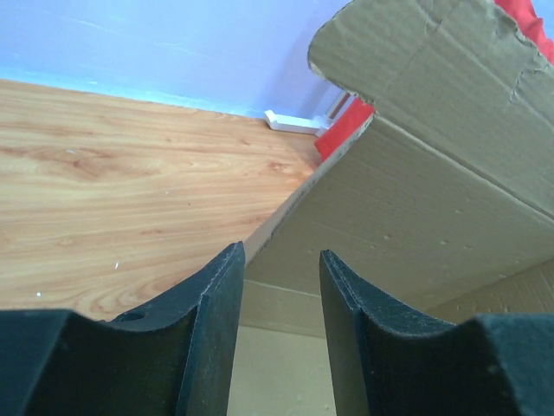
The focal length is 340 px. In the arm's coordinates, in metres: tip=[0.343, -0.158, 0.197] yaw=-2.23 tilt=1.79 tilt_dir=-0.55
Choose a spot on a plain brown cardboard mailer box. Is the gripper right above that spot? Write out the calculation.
Plain brown cardboard mailer box: pixel (434, 201)
Spot straight below the gripper: (162, 415)
Gap right in the image ≈ 0.082 m
Gap up in the image ≈ 0.054 m
Image right, in the arm's axes = (cos(yaw), sin(yaw)) = (cos(-2.23), sin(-2.23)) = (-0.612, -0.790)
Image up, in the arm's axes = (-sin(yaw), cos(yaw)) = (0.790, -0.612)
Move = gap right × image right + gap up × image up = 0.082 × (-0.612, -0.790) + 0.054 × (0.790, -0.612) = (-0.008, -0.098) m
Target = tip + move = (0.343, -0.158) + (-0.008, -0.098) = (0.335, -0.256) m
Length of the move = √((-0.008)² + (-0.098)²) = 0.098 m
Lined up (within 0.02 m)? 0.098 ≥ 0.02, so no
